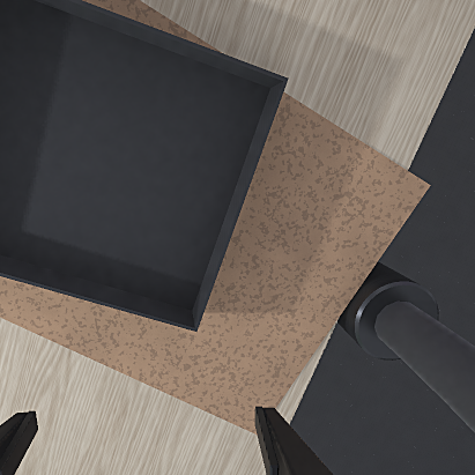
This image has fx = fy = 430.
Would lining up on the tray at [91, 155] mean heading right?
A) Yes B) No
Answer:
B
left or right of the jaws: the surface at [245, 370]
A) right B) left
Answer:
A
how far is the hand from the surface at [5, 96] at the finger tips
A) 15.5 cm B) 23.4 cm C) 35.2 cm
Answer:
C
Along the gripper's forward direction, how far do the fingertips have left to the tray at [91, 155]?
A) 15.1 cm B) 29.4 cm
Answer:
B
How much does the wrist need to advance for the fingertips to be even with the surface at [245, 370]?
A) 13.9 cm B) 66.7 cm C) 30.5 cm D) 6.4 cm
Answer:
C
